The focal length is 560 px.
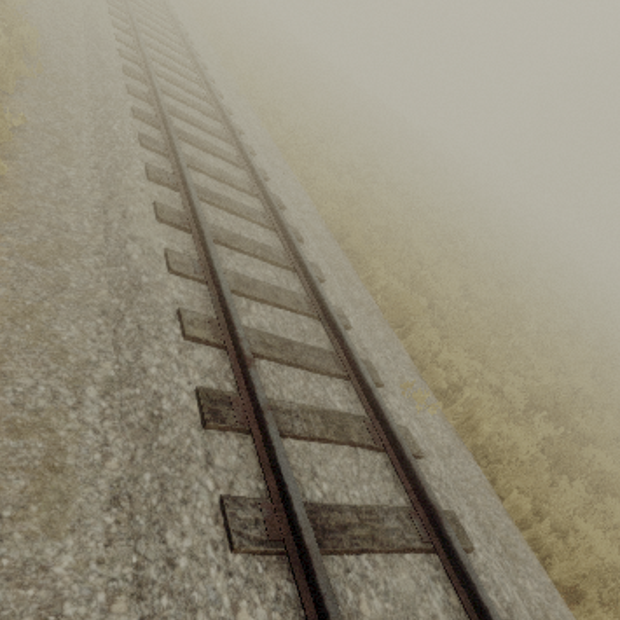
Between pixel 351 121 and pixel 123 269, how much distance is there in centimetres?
2183

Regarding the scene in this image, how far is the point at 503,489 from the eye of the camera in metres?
6.97

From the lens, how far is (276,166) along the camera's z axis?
40.5ft

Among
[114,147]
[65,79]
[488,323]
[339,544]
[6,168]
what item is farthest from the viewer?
[488,323]

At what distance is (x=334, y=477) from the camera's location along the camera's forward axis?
15.7ft

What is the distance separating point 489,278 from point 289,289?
11.4 meters

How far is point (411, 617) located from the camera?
3.97 metres

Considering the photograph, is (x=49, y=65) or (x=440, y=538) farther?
(x=49, y=65)

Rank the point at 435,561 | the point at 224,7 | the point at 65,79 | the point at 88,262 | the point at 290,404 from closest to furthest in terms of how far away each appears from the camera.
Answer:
the point at 435,561, the point at 290,404, the point at 88,262, the point at 65,79, the point at 224,7

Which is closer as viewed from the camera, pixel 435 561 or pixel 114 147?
pixel 435 561

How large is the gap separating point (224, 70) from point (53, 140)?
11.7 metres

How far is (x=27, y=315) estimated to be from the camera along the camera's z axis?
4.66m

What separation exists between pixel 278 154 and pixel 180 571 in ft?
37.0

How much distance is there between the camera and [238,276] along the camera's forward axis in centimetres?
670

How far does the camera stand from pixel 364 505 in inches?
181

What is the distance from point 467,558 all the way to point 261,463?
1.90 meters

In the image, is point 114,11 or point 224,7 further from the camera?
point 224,7

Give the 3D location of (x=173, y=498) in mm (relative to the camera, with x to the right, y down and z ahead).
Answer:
(-899, 1272, 3792)

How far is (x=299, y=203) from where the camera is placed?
1114cm

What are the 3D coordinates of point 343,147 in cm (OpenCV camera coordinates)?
(120, -548, 1923)

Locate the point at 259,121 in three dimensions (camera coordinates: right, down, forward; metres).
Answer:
(-1.26, -4.92, 15.10)
